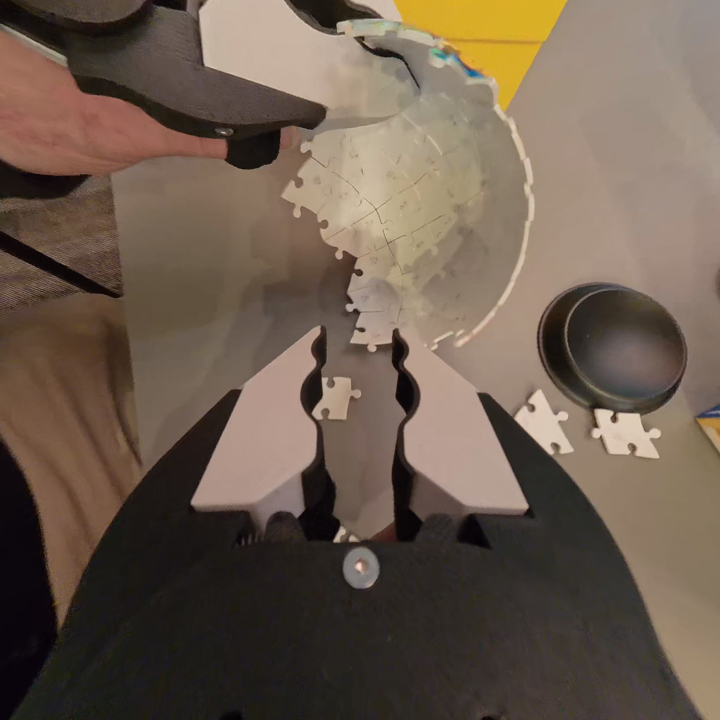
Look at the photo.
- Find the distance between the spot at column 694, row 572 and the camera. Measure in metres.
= 0.169
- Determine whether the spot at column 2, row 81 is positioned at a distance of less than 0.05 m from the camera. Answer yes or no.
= No
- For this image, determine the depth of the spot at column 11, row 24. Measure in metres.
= 0.077
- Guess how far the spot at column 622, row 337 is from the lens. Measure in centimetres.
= 18.7
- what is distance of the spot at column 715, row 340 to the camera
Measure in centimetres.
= 19.8
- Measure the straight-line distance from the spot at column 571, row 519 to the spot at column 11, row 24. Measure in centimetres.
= 17.6
